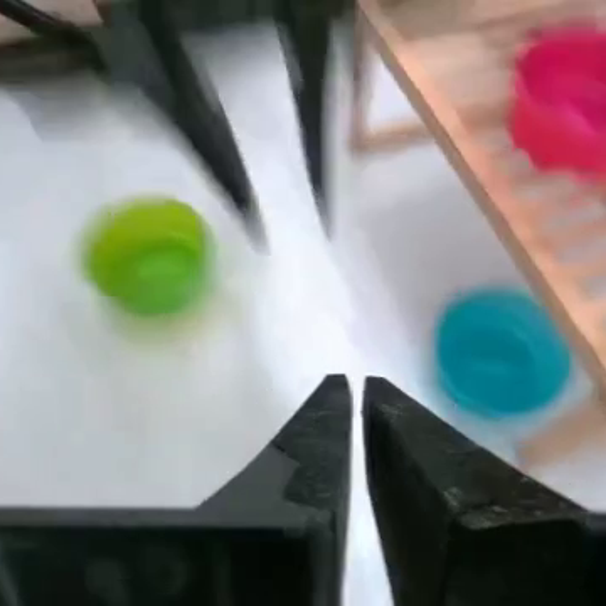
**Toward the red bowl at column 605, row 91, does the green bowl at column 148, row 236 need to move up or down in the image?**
up

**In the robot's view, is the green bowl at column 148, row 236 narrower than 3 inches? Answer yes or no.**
no

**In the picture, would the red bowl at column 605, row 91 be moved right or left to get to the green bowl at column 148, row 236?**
left

